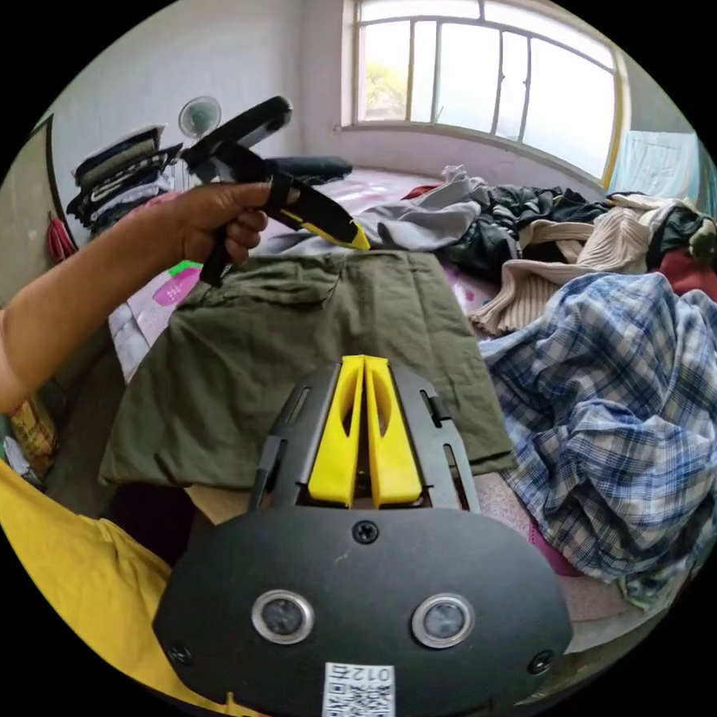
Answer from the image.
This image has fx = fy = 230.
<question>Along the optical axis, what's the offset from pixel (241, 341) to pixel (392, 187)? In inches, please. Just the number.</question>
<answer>38</answer>
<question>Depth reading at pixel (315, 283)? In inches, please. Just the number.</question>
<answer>12</answer>
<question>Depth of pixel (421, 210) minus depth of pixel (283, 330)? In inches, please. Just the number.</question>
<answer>10</answer>
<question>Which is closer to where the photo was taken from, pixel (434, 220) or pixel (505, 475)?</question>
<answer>pixel (505, 475)</answer>
